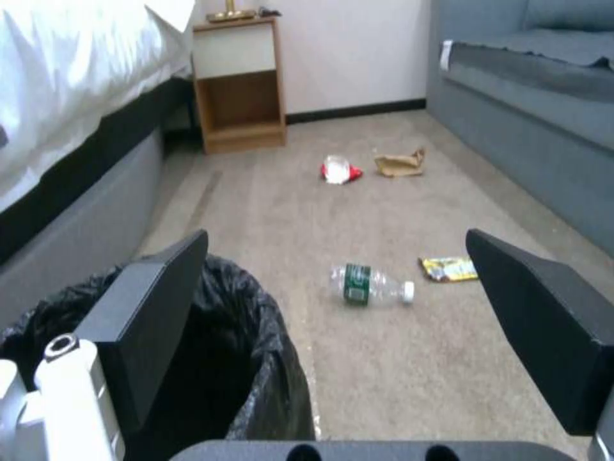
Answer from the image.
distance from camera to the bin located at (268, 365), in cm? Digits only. 22.3
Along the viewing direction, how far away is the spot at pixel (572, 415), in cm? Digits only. 8.2
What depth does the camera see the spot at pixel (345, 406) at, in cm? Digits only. 51.0
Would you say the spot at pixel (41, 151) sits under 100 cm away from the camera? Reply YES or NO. YES
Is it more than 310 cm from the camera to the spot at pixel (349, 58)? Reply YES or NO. NO
